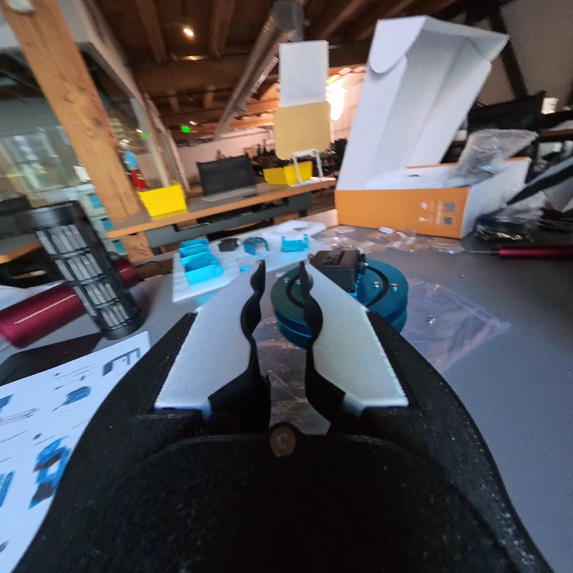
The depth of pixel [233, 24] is 187.9 inches.
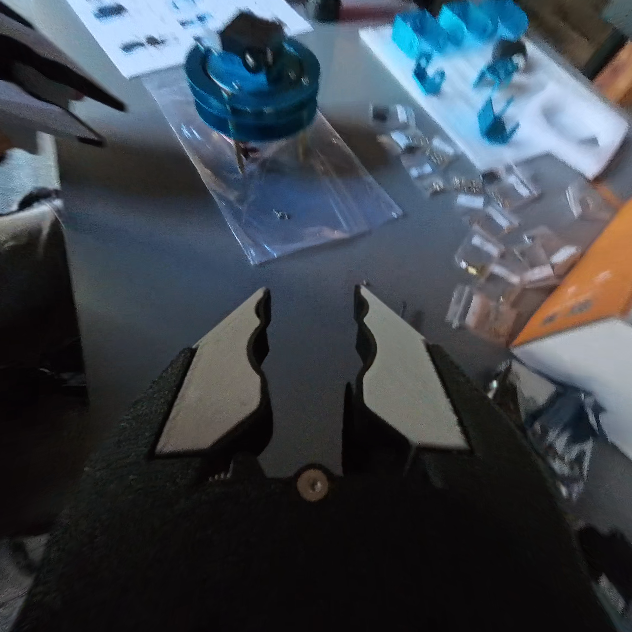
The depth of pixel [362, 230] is 10.8 inches.
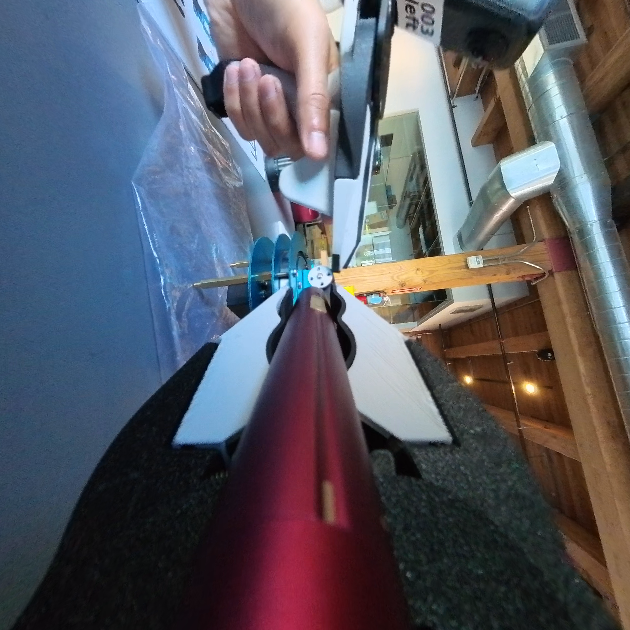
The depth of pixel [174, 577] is 1.6 inches.
